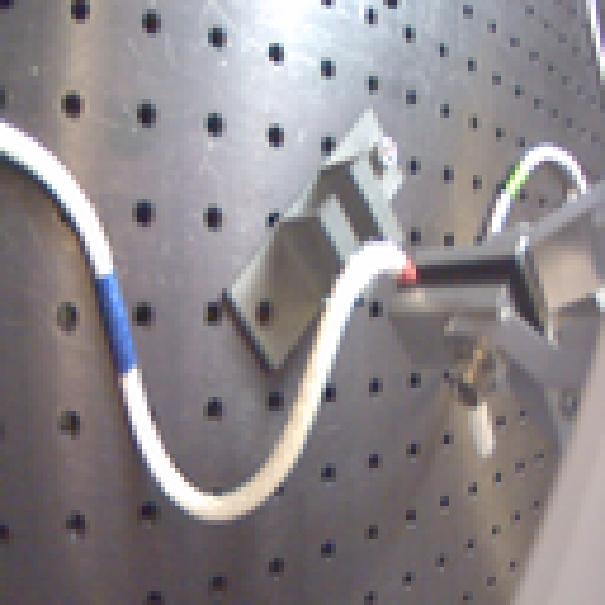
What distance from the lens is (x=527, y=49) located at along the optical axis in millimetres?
279

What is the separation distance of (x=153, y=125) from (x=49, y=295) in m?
0.052

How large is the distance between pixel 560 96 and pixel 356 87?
0.193 metres

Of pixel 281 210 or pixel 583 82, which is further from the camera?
pixel 583 82

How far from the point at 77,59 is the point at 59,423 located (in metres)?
0.083

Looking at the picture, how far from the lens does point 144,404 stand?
5.70 inches

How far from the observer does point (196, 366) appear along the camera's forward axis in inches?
6.29

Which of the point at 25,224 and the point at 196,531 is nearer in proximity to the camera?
the point at 25,224

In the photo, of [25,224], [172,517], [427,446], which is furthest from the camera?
[427,446]

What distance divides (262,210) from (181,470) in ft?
0.237

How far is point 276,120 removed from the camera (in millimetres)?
175

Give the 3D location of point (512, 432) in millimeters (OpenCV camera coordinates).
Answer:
(119, 55, 268)

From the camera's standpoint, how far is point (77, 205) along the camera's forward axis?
132 millimetres

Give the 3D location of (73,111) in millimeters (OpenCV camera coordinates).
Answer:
(-80, -50, 152)

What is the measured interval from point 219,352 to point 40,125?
0.080 metres

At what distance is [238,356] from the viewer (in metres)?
0.168

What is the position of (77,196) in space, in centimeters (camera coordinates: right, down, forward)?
(-6.6, -2.4, 13.2)

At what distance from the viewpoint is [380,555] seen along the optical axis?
20.9cm

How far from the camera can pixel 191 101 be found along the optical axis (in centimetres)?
15.7

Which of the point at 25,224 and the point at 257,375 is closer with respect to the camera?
the point at 25,224

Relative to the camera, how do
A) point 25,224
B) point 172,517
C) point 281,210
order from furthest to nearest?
point 281,210, point 172,517, point 25,224

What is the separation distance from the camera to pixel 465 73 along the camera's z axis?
0.786ft

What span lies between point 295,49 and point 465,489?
0.592 ft
